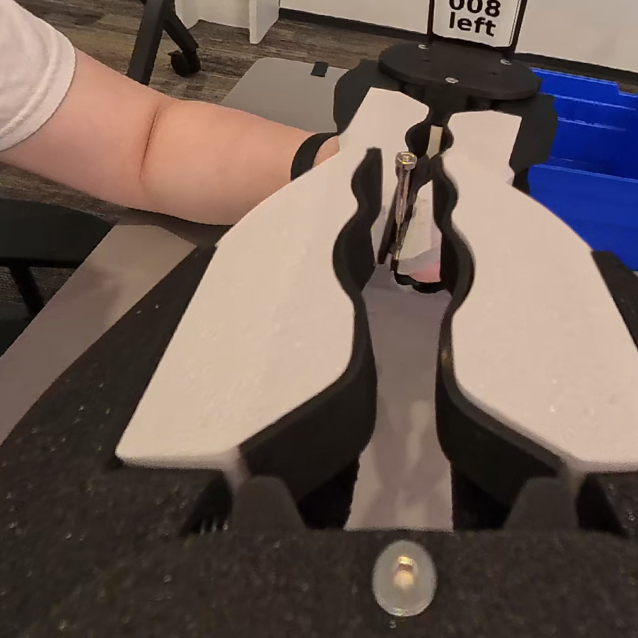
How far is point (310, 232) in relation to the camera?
0.319 feet

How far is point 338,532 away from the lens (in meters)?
0.058

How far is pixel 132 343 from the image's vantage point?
83 mm

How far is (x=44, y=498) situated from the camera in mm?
69

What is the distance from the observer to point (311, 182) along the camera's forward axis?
10.8cm

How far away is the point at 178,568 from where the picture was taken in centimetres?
5.8

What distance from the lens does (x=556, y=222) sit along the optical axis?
9.3cm

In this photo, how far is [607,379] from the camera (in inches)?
2.75

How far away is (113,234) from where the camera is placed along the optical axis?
479mm
